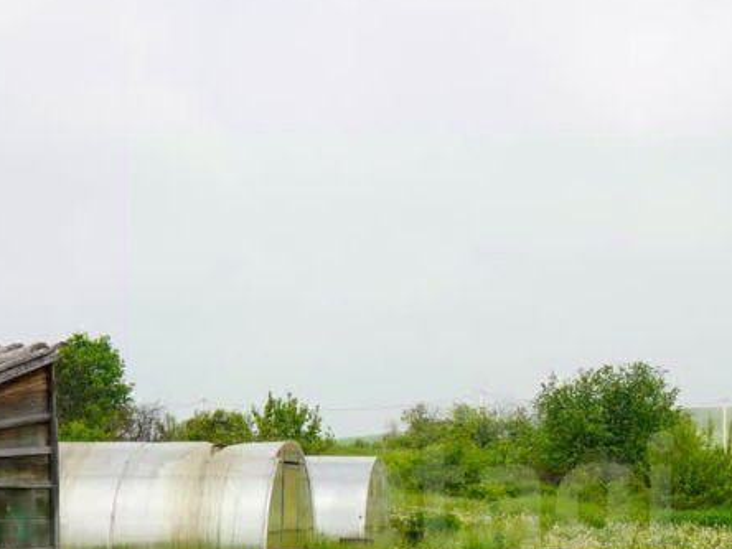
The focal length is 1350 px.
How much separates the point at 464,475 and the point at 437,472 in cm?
114

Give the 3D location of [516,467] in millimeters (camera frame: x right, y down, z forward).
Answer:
(6827, 8706, 60244)

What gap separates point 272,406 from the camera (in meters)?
48.1

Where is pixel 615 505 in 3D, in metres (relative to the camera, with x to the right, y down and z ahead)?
(9.36, 8.65, 49.63)

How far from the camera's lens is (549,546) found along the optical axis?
29.3 metres

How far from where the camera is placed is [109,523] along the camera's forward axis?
25875 mm

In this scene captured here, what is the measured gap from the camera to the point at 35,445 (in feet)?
43.6

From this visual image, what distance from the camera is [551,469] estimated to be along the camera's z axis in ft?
194

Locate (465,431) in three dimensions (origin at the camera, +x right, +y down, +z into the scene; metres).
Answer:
(5.32, 8.30, 71.01)

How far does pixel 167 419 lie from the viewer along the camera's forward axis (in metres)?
70.0

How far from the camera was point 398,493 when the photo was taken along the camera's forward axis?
159ft

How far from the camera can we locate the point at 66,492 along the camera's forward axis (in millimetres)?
26381

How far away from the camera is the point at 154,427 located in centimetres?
7051
